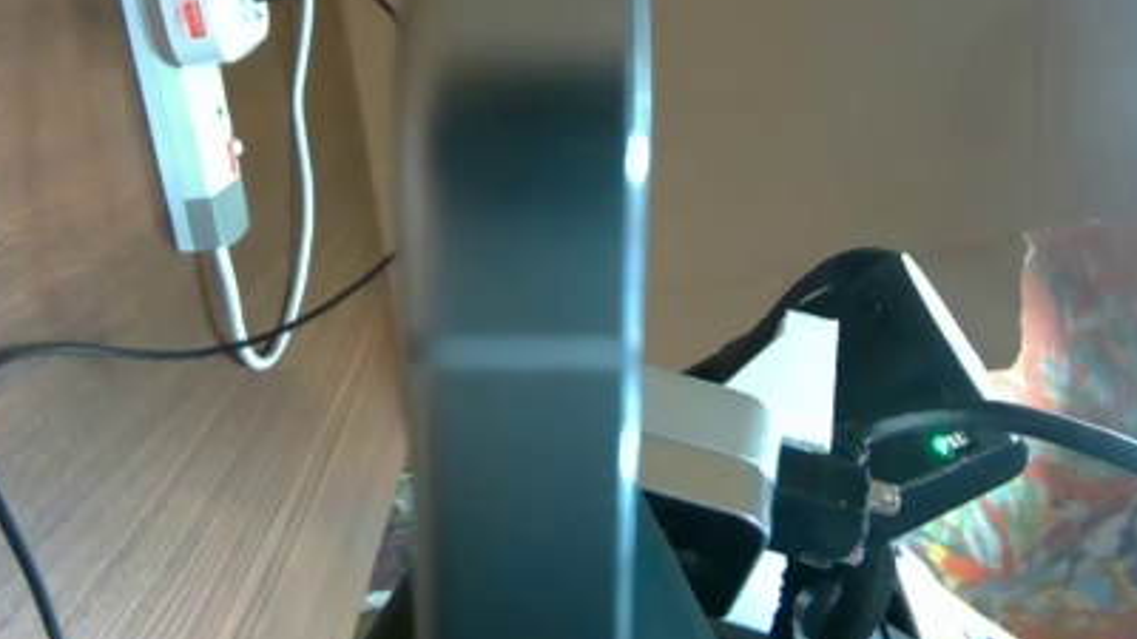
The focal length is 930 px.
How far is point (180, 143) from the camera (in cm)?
47.0
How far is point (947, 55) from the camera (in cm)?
85.1
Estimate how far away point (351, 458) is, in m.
0.75
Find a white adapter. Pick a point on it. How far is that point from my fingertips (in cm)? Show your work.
Where the fingertips would meet: pixel (548, 522), depth ≈ 9.5 cm
White adapter: pixel (197, 21), depth ≈ 43.6 cm
Forward = object depth - fingertip depth = 43.6 - 9.5 = 34.1 cm
Right of the fingertips ≈ -17.0 cm
Down from the fingertips ≈ -11.7 cm
Straight-line distance = √(forward² + right² + down²) = √(34.1² + (-17.0)² + (-11.7)²) = 39.9 cm
